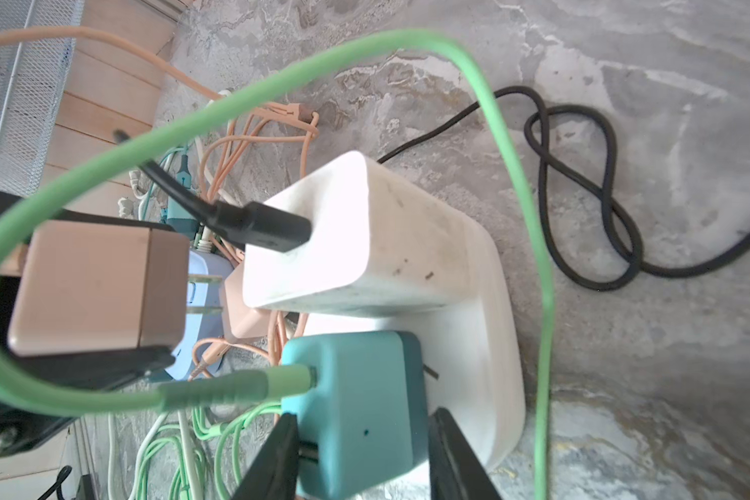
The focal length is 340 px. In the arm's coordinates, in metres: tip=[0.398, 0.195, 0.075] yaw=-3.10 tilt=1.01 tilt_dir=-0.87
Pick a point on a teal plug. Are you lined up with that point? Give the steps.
Teal plug: at (368, 444)
Spot straight below the gripper: (353, 431)
Gap right in the image ≈ 0.005 m
Gap up in the image ≈ -0.002 m
Image right, in the arm's axes = (cos(yaw), sin(yaw)) = (cos(-3.10), sin(-3.10)) = (-0.999, -0.042)
Image up, in the arm's axes = (-sin(yaw), cos(yaw)) = (0.042, -0.999)
Move = gap right × image right + gap up × image up = 0.005 × (-0.999, -0.042) + (-0.002) × (0.042, -0.999) = (-0.005, 0.002) m
Target = tip + move = (0.398, 0.195) + (-0.005, 0.002) = (0.393, 0.197) m
Length of the move = √((-0.005)² + 0.002²) = 0.005 m
Lined up (within 0.02 m)? 0.005 < 0.02, so yes
